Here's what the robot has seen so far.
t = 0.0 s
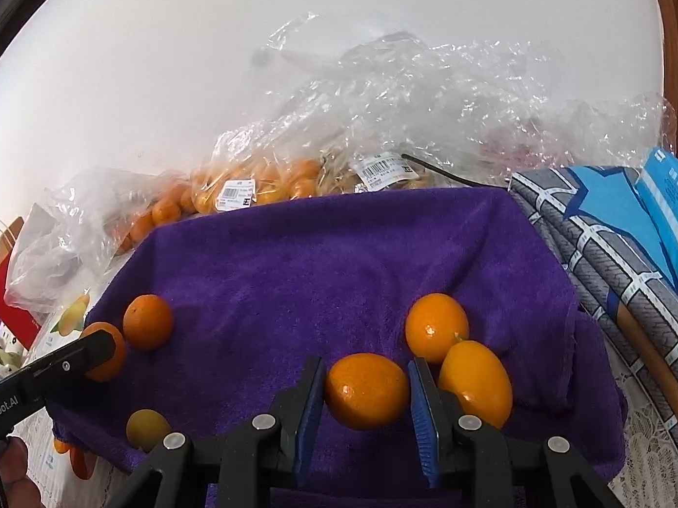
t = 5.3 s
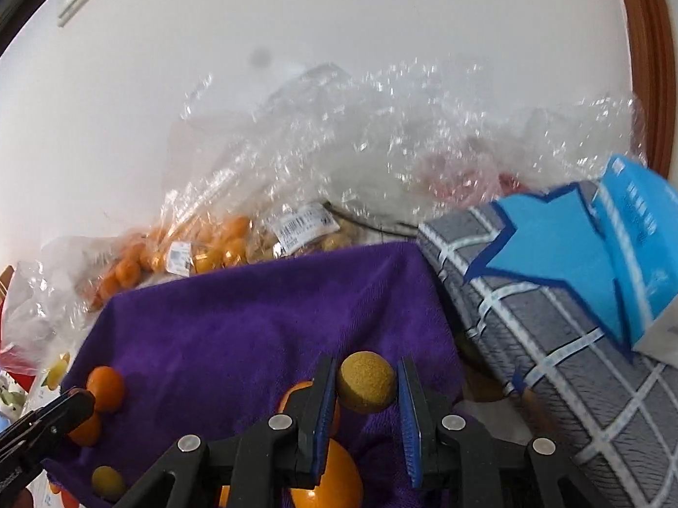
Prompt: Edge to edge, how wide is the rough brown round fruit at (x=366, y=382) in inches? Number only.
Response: 0.9

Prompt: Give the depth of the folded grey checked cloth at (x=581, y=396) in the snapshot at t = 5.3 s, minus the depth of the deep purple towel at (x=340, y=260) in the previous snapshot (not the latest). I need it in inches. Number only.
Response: -4.7

